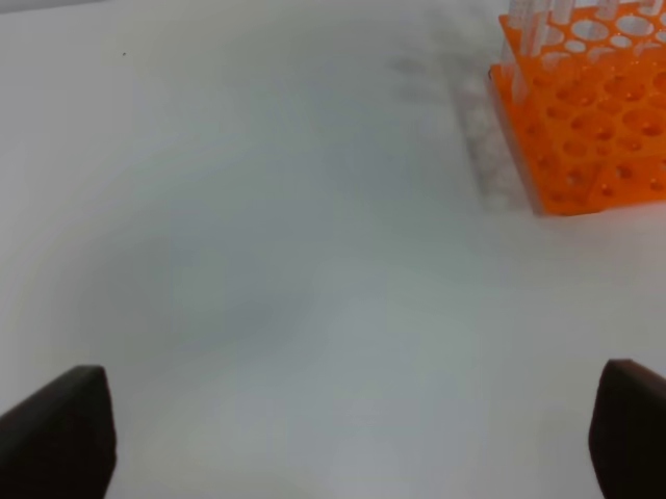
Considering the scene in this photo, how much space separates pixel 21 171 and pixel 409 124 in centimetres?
29.1

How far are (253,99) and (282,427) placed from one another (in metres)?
0.286

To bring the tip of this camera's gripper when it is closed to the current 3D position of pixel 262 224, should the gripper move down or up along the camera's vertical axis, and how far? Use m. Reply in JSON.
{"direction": "up", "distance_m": 0.050}

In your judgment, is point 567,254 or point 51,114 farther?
point 51,114

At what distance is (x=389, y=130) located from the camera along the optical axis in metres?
0.486

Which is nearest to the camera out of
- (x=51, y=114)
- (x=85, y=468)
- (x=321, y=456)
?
(x=85, y=468)

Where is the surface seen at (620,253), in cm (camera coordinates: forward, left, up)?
(40.2, -17.8, 0.0)

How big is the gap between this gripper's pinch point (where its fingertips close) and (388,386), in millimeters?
229

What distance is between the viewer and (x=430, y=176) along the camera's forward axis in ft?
1.485

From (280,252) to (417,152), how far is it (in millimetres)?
135

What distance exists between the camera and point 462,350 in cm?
36.0

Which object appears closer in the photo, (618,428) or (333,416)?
(618,428)

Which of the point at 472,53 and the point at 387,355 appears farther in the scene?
the point at 472,53

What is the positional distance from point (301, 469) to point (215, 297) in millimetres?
121

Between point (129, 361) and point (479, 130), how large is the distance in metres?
0.300

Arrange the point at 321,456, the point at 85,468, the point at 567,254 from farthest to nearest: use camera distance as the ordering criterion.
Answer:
the point at 567,254
the point at 321,456
the point at 85,468

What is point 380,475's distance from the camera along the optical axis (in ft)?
1.036

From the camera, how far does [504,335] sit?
36.6 cm

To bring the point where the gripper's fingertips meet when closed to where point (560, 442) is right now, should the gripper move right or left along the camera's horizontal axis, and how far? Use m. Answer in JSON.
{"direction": "right", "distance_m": 0.110}

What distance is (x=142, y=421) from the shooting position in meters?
0.339

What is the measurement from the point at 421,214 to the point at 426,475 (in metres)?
0.178

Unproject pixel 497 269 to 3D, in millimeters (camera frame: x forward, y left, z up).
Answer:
(396, -100, -11)

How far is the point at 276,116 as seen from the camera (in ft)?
1.638

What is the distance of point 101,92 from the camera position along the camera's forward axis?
52.6 centimetres

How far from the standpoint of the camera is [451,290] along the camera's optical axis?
0.387 meters

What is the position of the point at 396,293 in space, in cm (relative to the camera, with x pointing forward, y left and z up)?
(38.7, -3.6, -2.5)

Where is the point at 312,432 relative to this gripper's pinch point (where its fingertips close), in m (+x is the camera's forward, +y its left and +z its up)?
(0.207, 0.017, -0.064)
